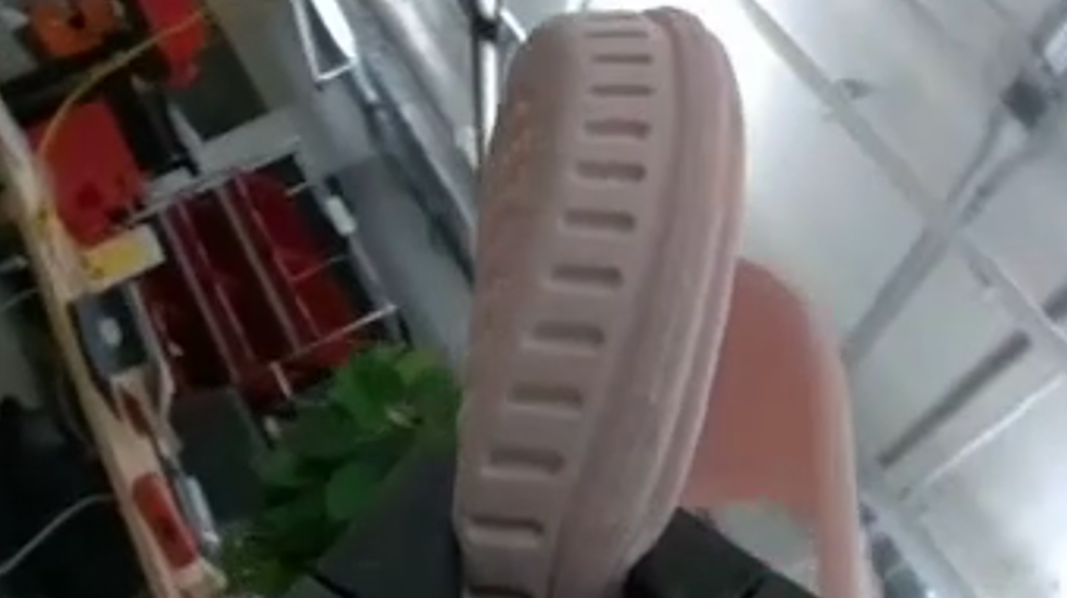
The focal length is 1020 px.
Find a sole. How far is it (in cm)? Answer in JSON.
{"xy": [612, 171], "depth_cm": 8.9}
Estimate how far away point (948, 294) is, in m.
3.730
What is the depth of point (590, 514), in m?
0.081
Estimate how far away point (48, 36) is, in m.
2.929
